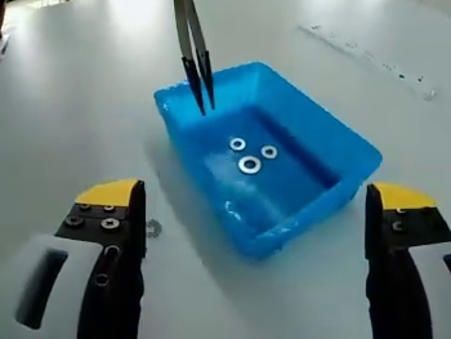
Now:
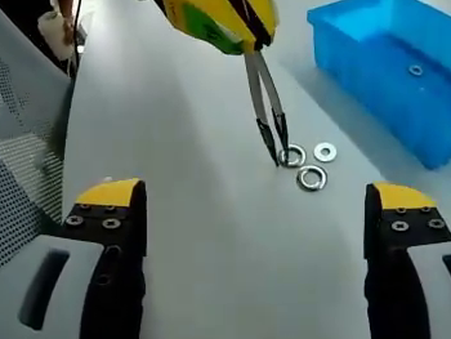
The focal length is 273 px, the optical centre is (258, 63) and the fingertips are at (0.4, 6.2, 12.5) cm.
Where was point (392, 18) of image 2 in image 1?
[258, 93]
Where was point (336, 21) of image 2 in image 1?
[181, 104]
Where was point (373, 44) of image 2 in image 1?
[228, 122]
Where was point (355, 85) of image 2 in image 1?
[189, 168]
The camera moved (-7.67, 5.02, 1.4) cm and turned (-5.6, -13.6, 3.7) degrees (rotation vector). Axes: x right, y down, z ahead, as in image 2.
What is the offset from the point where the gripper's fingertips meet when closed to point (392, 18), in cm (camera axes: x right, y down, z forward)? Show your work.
Same point in image 1: (258, 93)
Lens distortion: too large to triangulate
Estimated depth ≈ 27.9 cm
Right of the camera ≈ 15.1 cm
Down from the camera ≈ -5.1 cm
From the fingertips = (right, down, depth) − fingertips = (15.1, -5.1, 27.9) − (0.4, 6.2, 12.5) = (14.7, -11.3, 15.4) cm
Would closing now pinch that exact spot? no
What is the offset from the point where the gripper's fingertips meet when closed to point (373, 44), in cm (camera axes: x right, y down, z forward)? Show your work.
Same point in image 1: (228, 122)
Lens distortion: too large to triangulate
Estimated depth ≈ 27.2 cm
Right of the camera ≈ 12.1 cm
Down from the camera ≈ -2.1 cm
From the fingertips = (right, down, depth) − fingertips = (12.1, -2.1, 27.2) − (0.4, 6.2, 12.5) = (11.7, -8.3, 14.7) cm
Would closing now pinch that exact spot? no
